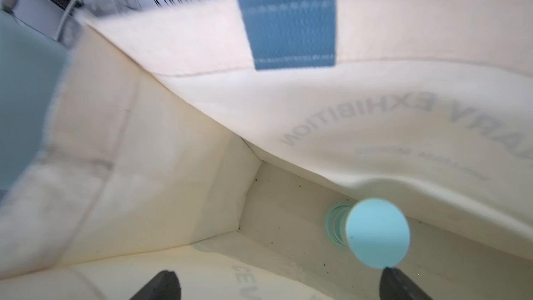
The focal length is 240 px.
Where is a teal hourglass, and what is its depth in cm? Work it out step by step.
Pixel: (377, 237)
Endpoints: (353, 253), (388, 201)
Size in the image = sqrt((388 - 353)^2 + (253 - 201)^2) = 63 px
Physical size ≈ 4.3 cm
Distance = focal length * physical size / size in the image = 240 * 4.3 / 63 = 16.4 cm
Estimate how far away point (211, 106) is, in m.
0.139
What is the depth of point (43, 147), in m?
0.093
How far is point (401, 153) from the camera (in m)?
0.146
